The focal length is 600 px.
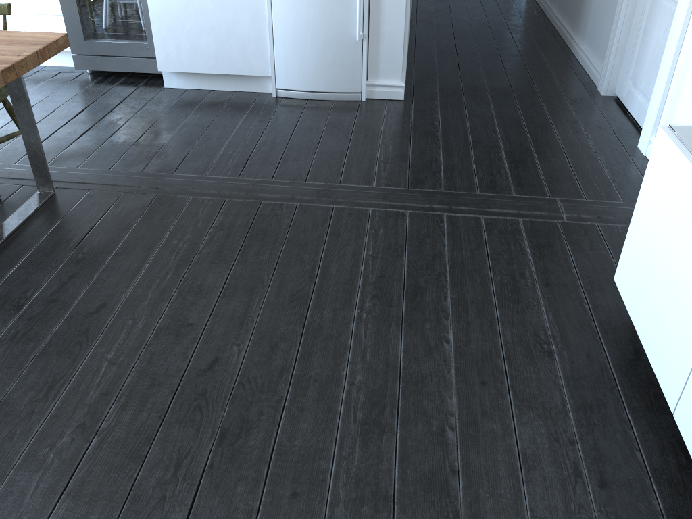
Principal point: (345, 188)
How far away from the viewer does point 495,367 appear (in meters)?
1.96

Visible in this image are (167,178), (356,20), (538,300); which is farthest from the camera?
(356,20)

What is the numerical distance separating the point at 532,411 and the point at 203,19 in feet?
9.99

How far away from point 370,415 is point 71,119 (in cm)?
282

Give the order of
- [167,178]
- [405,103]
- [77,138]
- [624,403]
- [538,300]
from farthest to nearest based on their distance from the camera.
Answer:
[405,103] > [77,138] > [167,178] > [538,300] > [624,403]

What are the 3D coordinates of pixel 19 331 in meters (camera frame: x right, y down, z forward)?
(-1.14, 0.50, 2.09)

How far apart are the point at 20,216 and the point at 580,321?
2.41 m

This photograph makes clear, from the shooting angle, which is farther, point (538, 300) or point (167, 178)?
point (167, 178)

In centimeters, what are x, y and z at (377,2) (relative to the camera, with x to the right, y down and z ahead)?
(20, -116, 370)

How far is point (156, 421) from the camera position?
5.80ft

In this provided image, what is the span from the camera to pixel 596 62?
4329mm

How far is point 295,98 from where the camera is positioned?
3991 mm

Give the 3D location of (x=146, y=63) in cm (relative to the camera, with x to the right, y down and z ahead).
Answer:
(-141, -88, 420)

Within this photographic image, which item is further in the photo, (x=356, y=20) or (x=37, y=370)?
(x=356, y=20)

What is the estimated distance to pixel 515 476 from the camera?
162cm

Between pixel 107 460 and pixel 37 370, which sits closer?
pixel 107 460

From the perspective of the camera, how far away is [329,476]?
162 cm

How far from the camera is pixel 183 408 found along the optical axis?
181 cm

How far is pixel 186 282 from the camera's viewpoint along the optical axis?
7.62 ft

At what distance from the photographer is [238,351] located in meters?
2.01

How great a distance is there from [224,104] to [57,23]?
1.49m

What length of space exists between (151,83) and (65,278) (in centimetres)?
220

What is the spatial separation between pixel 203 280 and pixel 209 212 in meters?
0.50
